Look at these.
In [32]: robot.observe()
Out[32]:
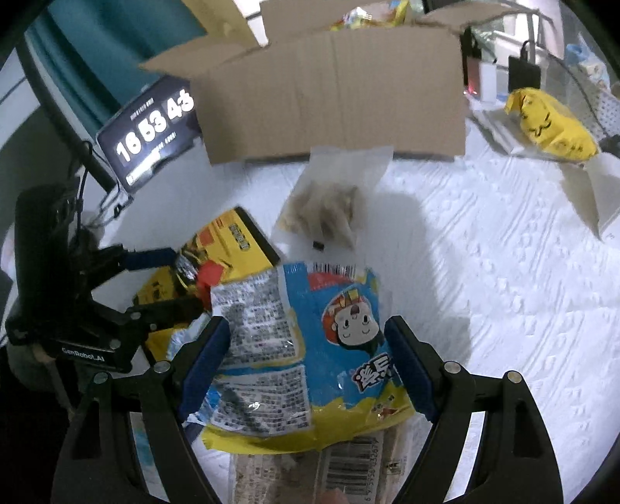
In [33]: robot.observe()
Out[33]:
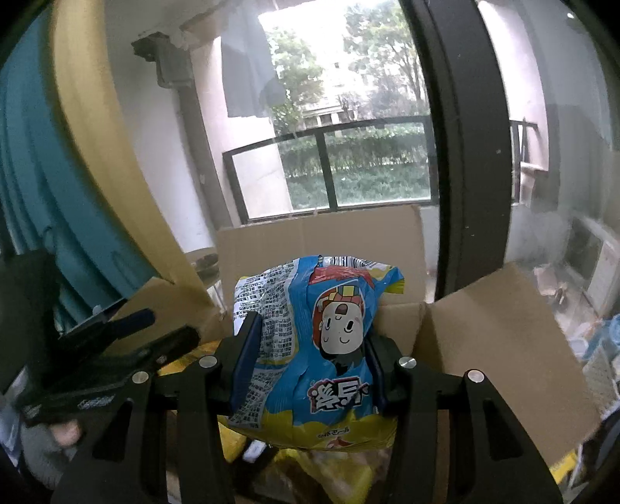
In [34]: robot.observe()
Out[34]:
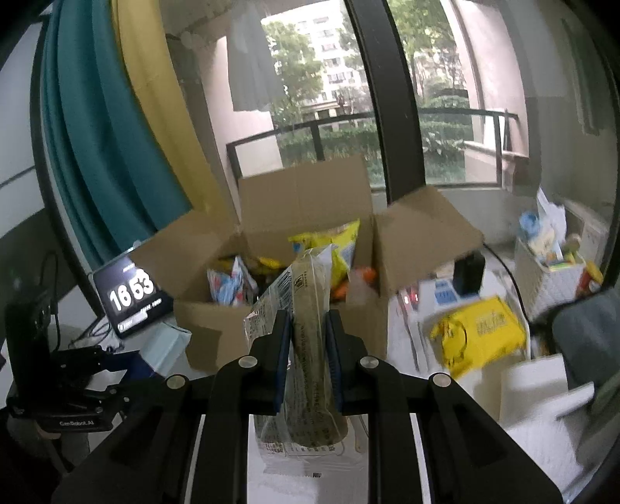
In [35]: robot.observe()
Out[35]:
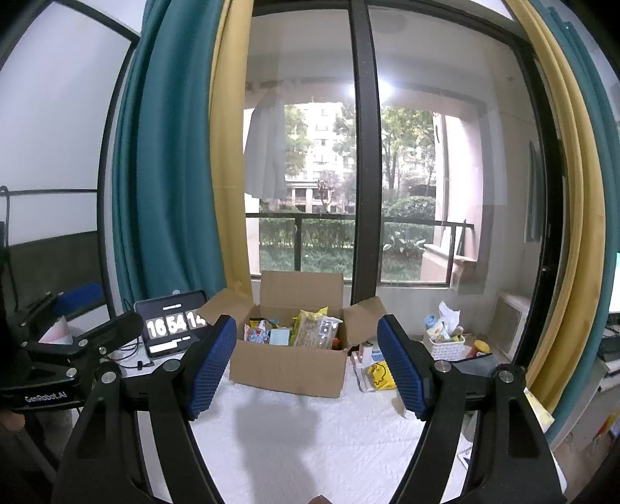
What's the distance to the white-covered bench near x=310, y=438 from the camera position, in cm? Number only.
35.3

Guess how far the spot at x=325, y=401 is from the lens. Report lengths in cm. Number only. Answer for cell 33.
8.0

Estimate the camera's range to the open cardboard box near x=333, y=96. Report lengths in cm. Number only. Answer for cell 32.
17.1

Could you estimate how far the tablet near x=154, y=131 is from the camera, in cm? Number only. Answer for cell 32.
35.9

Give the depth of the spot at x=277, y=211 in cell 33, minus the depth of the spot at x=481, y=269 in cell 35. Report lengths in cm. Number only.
107.6

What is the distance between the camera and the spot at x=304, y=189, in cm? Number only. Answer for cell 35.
73.2

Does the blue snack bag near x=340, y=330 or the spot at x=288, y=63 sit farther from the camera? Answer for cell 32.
spot at x=288, y=63

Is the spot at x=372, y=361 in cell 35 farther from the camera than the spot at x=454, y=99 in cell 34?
nope

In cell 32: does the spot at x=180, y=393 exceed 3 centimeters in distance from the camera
yep

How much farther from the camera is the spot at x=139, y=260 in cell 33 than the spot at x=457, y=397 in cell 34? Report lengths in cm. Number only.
23.4

